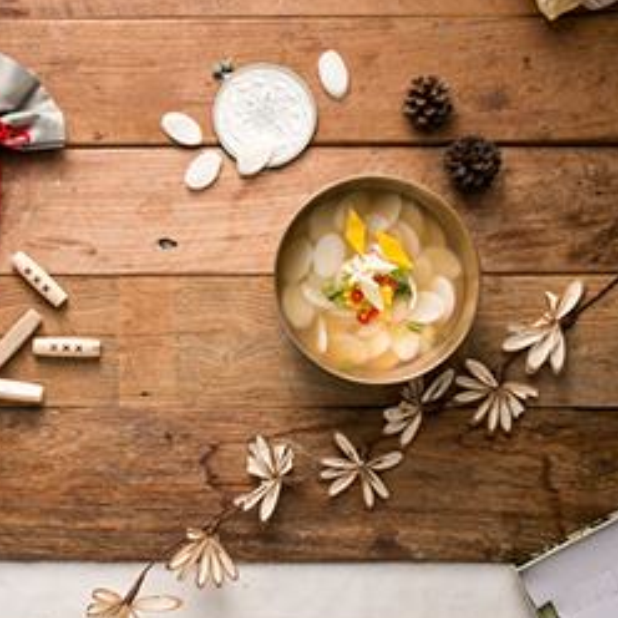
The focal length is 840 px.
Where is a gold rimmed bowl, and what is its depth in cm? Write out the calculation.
Pixel: (387, 267)
Endpoints: (332, 185), (422, 375)
Span in pixels = √((422 − 332)² + (375 − 185)²) = 210 px
True span ≈ 16.2 cm
Depth = focal length × true span / span in pixels = 840 × 16.2 / 210 = 64.8 cm
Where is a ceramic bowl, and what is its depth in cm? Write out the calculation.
Pixel: (352, 327)
Endpoints: (347, 180), (404, 380)
Span in pixels = √((404 − 347)² + (380 − 180)²) = 208 px
True span ≈ 15.8 cm
Depth = focal length × true span / span in pixels = 840 × 15.8 / 208 = 63.8 cm
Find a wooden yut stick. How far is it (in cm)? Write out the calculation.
Pixel: (66, 347)
Endpoints: (33, 347), (98, 347)
Span in pixels = 98 − 33 = 65 px
True span ≈ 5.2 cm
Depth = focal length × true span / span in pixels = 840 × 5.2 / 65 = 67.2 cm
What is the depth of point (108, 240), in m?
0.696
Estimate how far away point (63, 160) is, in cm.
70.1
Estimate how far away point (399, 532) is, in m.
0.687
